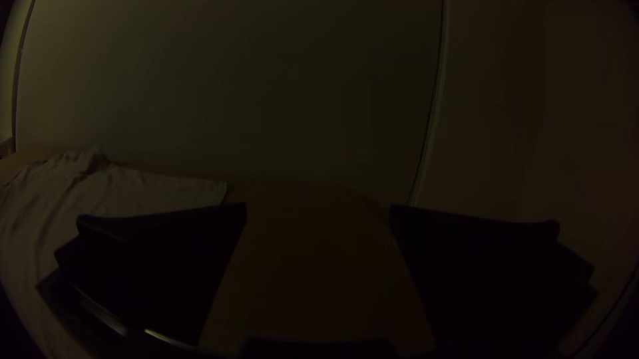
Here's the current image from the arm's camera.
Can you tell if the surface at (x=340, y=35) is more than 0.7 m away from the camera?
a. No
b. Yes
a
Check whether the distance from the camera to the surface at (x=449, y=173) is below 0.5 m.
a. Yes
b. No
b
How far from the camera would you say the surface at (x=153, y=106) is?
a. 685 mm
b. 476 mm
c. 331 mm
b
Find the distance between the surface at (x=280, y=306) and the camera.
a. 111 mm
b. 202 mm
b
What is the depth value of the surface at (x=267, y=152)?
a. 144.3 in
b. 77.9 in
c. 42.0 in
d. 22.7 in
d
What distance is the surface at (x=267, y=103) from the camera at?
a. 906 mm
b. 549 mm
b
